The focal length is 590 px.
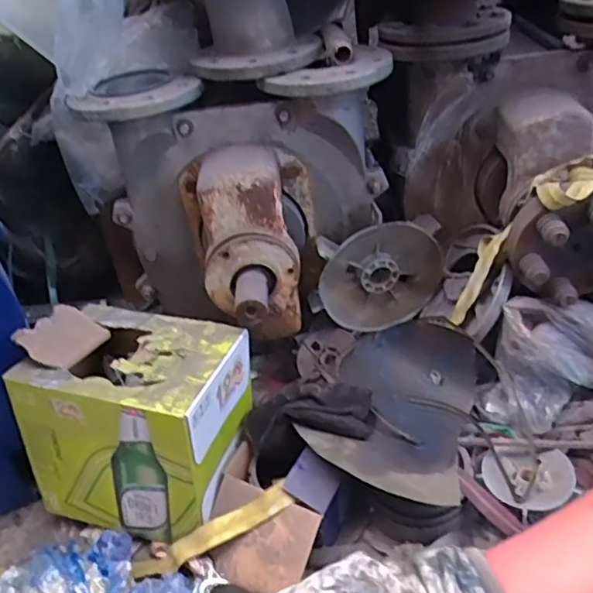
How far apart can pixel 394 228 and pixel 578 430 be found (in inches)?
17.20

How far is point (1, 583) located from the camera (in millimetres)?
842

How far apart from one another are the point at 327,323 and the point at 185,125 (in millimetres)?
425

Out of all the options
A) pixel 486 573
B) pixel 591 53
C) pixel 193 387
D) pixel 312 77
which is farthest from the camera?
pixel 591 53

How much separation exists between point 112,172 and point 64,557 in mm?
666

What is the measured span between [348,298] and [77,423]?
20.21 inches

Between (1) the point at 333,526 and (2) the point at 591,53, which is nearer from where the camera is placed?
(1) the point at 333,526

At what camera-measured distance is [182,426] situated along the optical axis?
748 mm

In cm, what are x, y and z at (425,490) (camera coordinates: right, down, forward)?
(17.0, 25.6, 77.4)

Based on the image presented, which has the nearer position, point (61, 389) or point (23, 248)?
point (61, 389)

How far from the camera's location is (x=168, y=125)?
37.19 inches

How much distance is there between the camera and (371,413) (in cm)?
90.4

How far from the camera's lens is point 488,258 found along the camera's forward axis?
958mm

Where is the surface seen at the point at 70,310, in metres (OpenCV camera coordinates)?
(-0.349, 0.022, 0.902)

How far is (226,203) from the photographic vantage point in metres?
0.886

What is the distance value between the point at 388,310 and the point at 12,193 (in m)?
0.821

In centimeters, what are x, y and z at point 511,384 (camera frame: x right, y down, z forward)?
(35.2, 14.4, 95.9)

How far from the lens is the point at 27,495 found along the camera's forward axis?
0.966 meters

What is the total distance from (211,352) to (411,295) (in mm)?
442

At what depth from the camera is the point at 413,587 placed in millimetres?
319

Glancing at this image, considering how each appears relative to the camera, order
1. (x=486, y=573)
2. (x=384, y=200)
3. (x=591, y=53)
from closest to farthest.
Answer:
(x=486, y=573) → (x=591, y=53) → (x=384, y=200)

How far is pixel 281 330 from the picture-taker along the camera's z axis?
1.021m

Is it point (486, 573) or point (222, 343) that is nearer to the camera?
point (486, 573)
